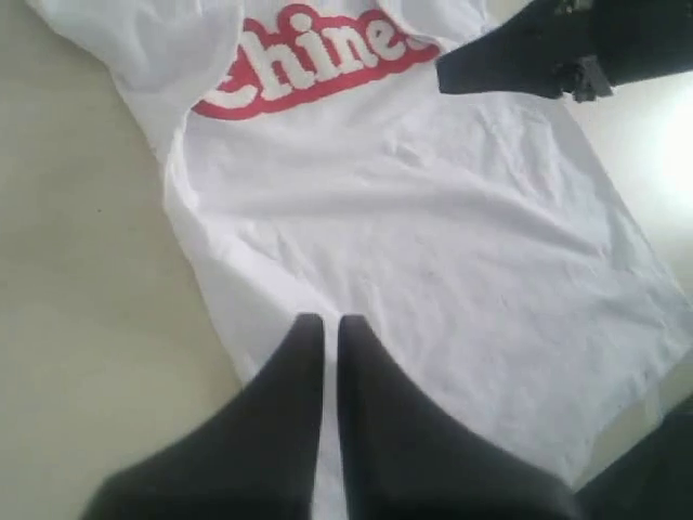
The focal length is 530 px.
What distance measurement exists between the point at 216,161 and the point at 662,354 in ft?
1.511

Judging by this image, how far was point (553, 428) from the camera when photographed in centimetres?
44.7

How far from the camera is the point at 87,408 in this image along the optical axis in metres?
0.324

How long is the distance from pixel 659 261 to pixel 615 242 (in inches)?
2.30

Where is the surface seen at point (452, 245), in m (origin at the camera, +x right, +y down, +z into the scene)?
(0.095, 0.009, 0.474)

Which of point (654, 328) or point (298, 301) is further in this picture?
point (654, 328)

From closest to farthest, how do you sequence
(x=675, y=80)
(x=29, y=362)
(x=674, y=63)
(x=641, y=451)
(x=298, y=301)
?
(x=674, y=63)
(x=29, y=362)
(x=298, y=301)
(x=641, y=451)
(x=675, y=80)

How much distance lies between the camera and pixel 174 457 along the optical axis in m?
0.061

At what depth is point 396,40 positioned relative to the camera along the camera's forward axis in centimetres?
52.0

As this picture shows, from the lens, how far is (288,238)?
412 millimetres

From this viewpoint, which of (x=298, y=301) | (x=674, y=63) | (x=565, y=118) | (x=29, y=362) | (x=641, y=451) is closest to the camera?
(x=674, y=63)

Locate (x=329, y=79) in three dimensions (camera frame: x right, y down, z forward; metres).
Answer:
(-0.013, -0.137, 0.468)

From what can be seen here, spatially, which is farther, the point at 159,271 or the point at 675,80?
the point at 675,80

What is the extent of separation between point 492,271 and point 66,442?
35.1 cm

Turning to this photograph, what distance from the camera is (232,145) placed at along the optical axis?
0.417m

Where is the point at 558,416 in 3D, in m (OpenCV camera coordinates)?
(0.180, 0.152, 0.453)

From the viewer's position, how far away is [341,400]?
0.103 metres

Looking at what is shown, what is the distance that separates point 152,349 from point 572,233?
403mm

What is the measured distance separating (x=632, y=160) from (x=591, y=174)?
7.3 cm

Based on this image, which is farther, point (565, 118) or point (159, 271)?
point (565, 118)

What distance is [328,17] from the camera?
0.485 meters

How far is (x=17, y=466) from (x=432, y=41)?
47.1 cm

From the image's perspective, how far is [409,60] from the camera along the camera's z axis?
0.518 meters
